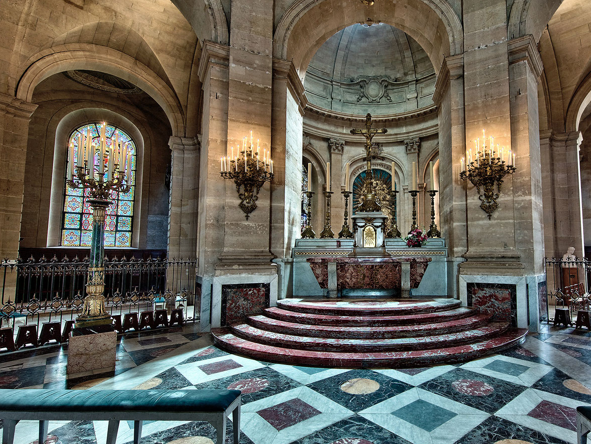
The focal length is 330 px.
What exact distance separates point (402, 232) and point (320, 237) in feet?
19.0

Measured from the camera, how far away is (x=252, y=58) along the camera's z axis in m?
6.83

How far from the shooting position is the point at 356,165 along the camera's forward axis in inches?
540

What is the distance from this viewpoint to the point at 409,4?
690cm

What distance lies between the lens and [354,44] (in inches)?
548

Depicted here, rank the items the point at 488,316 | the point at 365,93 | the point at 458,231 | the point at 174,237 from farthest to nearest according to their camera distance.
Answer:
1. the point at 365,93
2. the point at 174,237
3. the point at 458,231
4. the point at 488,316

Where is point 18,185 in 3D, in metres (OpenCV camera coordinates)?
(-6.07, -0.80, 9.43)

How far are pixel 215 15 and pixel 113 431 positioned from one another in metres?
7.04

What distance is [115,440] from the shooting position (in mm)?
2604

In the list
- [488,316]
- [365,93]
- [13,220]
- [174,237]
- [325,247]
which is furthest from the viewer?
[365,93]

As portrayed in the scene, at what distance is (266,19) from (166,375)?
6579mm

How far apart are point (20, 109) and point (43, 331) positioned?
6.17 metres

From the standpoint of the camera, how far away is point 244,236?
6.52 metres

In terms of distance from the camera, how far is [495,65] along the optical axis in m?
5.54

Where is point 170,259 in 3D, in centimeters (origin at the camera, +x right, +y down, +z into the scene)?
(-302, 107, 976)

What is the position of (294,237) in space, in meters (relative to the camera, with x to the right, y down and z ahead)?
(0.18, 0.39, 7.82)

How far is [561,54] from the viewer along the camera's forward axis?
843 centimetres

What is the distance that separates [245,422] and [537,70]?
797cm

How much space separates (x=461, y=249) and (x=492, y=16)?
180 inches

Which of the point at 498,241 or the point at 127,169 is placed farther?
the point at 127,169

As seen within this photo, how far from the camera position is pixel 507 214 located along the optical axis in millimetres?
5173

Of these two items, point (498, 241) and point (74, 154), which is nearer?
point (498, 241)
